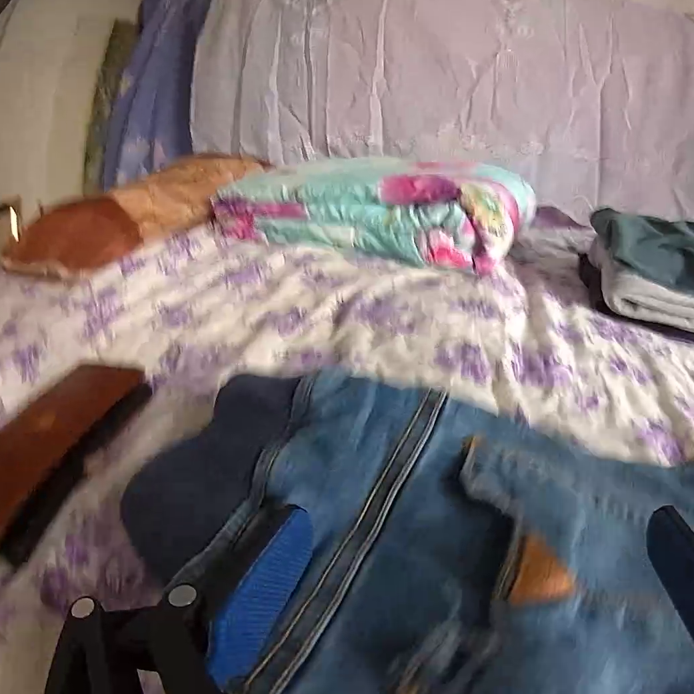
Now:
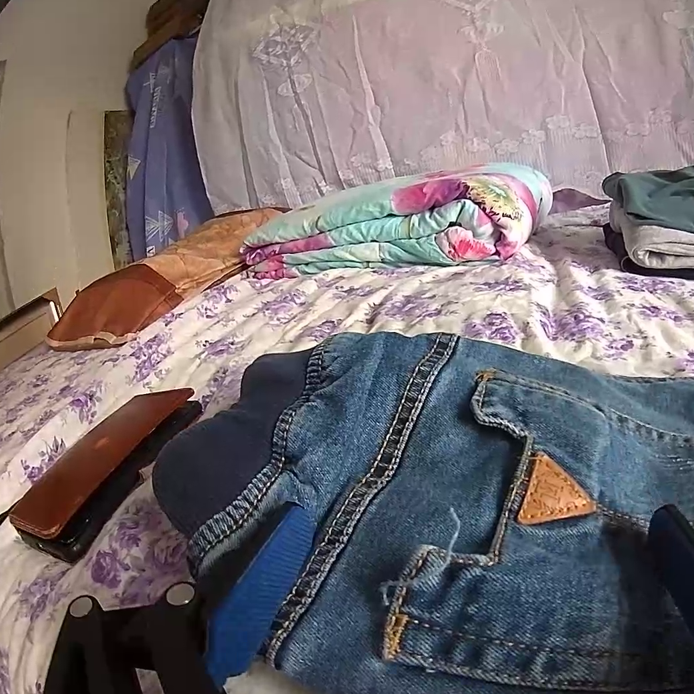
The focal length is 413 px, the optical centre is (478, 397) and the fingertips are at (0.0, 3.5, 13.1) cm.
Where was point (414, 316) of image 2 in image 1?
[385, 327]
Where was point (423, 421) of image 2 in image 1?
[411, 484]
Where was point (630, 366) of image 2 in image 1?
[593, 427]
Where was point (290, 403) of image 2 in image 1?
[272, 437]
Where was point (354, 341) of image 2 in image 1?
[342, 382]
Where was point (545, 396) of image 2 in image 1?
[528, 472]
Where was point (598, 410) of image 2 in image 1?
[576, 490]
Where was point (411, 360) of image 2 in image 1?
[402, 417]
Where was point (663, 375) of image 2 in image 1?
[628, 450]
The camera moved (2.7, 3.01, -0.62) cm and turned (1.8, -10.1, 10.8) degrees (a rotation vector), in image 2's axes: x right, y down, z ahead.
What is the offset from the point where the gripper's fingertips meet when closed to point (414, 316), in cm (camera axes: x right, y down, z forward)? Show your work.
Same point in image 1: (385, 327)
Lens distortion: small
Without the rotation = (385, 327) rotated by (-1.8, 10.1, -10.8) degrees = (449, 353)
Parallax in y = 353 − 316 = 37 px
Pixels from centre = 353 − 397 = -44 px
Depth = (focal length × move down − pixels from centre × move ahead) ÷ parallax = (413 × 3.01 − (-44) × (-0.62)) ÷ 37 = (1243.13 − 27.28) ÷ 37 = 1215.85 ÷ 37 = 32.9 cm
Right of the camera ≈ -5.2 cm
Down from the camera ≈ -6.6 cm
Offset = (right, down, depth) − fingertips = (-5.2, -6.6, 32.9) − (0.0, 3.5, 13.1) = (-5.2, -10.1, 19.8) cm
Is that point where the fingertips would close? no
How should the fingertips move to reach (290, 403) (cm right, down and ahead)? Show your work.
Same point in image 1: (272, 437)
Lens distortion: too large to triangulate
Depth ≈ 13.7 cm
Right of the camera ≈ -6.7 cm
Down from the camera ≈ 0.2 cm
Offset = (right, down, depth) − fingertips = (-6.7, 0.2, 13.7) − (0.0, 3.5, 13.1) = (-6.7, -3.3, 0.6) cm
Is that point where the fingertips would close? no
